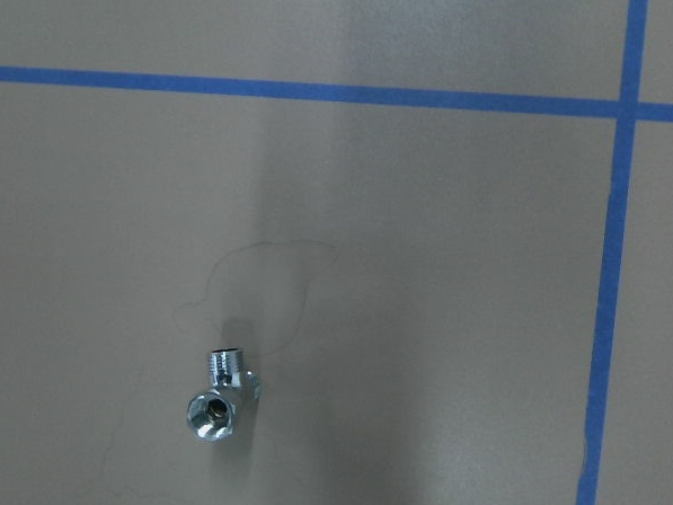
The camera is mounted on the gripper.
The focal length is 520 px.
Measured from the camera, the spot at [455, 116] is 30 cm away.
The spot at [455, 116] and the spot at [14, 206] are 28 cm apart.
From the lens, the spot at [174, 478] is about 32 cm away.
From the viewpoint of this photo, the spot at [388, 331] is 31 cm away.
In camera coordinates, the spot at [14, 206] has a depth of 33 cm.
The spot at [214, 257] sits 32 cm from the camera.
